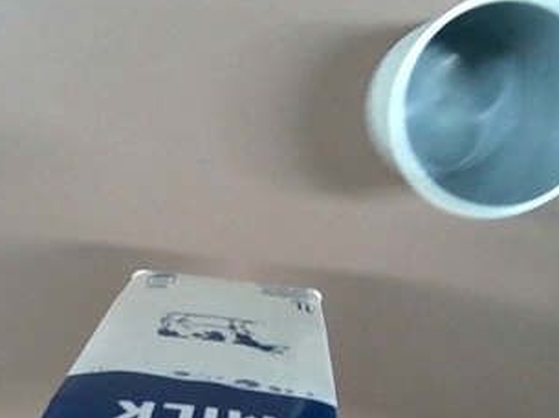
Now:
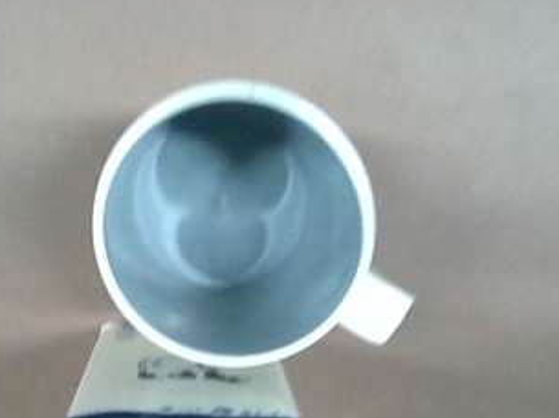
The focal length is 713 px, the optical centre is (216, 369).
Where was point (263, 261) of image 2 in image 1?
[473, 155]
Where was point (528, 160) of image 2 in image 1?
out of view
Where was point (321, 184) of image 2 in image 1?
[549, 82]
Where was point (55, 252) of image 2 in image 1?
[301, 139]
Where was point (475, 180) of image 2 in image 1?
out of view
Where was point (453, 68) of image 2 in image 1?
out of view
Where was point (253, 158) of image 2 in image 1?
[478, 67]
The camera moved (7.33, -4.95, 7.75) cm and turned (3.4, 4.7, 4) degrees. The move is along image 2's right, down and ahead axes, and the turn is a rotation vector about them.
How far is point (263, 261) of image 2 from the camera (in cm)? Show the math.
Same point in image 1: (473, 155)
Lens distortion: small
Corrected for the turn = (473, 155) rotated by (-3.4, -4.7, -4) degrees = (392, 190)
Shift in x = 392 - 263 = 129 px
Pixels from centre = 392 - 216 = 176 px
Depth = (focal length * move right - pixels from centre * move ahead) / shift = (713 * 7.33 - 176 * 7.75) / 129 = (5226.29 - 1364) / 129 = 3862.29 / 129 = 29.9 cm
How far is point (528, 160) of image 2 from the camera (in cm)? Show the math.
Same point in image 1: out of view, so can't triangulate
Depth by eye ~ 29.1 cm
